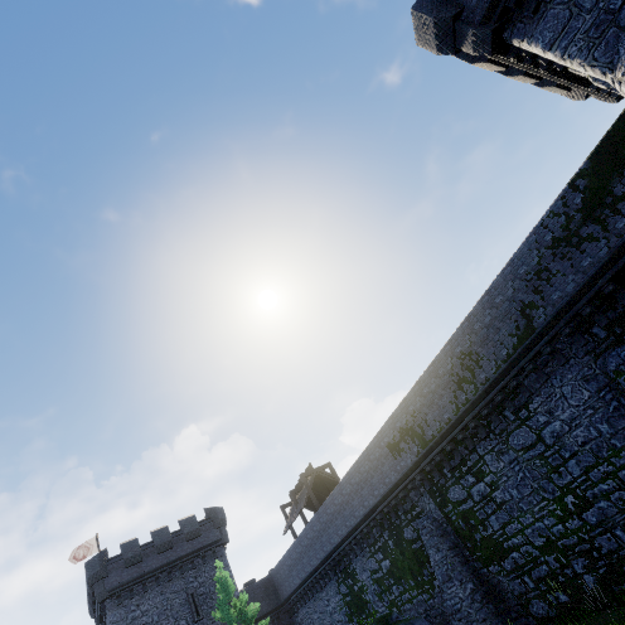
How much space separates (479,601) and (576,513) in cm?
662

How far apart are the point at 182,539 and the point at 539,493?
31.0 meters

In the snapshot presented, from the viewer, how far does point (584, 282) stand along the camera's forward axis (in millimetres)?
13905

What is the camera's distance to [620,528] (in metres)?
14.6

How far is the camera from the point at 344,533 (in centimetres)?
2750

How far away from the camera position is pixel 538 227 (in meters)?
14.9

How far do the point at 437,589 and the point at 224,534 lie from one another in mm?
22126

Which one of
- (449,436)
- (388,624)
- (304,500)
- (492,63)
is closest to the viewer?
(492,63)

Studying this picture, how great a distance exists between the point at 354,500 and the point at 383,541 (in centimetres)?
271

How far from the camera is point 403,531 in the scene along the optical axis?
23502 millimetres

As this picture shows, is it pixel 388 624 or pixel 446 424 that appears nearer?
pixel 446 424

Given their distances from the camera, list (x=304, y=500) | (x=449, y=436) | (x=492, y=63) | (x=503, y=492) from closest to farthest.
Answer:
(x=492, y=63)
(x=503, y=492)
(x=449, y=436)
(x=304, y=500)

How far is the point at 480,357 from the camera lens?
17.5 meters

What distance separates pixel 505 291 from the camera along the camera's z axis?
53.1ft

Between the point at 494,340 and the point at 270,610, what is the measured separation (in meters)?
34.3

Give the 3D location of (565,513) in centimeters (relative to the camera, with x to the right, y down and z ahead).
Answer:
(958, 762, 1606)

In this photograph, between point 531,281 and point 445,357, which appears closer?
point 531,281

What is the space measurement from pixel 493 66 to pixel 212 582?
40814mm

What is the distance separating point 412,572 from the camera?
23.4 meters

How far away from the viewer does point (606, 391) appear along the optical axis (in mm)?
14342

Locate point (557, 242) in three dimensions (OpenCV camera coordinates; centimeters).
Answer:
(853, -248, 1443)

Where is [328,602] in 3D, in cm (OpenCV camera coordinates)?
(111, 2197, 3137)

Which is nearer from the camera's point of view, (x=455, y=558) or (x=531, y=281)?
(x=531, y=281)
